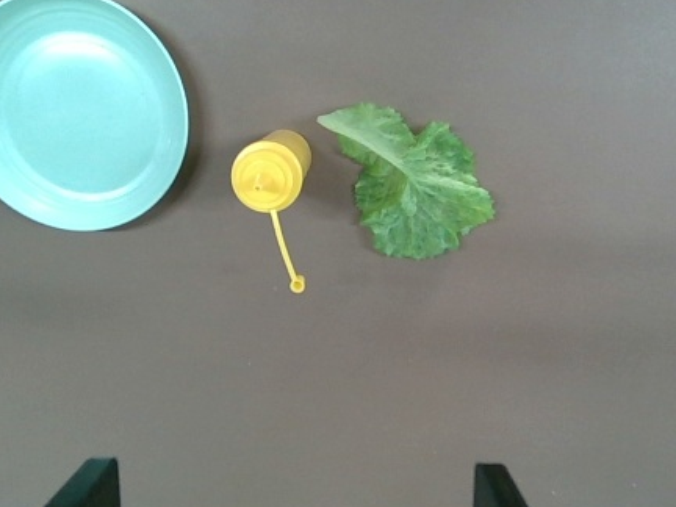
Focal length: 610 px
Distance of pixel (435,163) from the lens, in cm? Maybe 52.7 cm.
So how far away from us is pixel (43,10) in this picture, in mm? That's 494 mm.
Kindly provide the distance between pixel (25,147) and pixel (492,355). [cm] I'd say 47.0 cm.
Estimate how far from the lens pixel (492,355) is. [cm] That's 58.8 cm.
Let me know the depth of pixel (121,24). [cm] It's 49.5 cm away.
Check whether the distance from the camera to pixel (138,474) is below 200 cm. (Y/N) Y
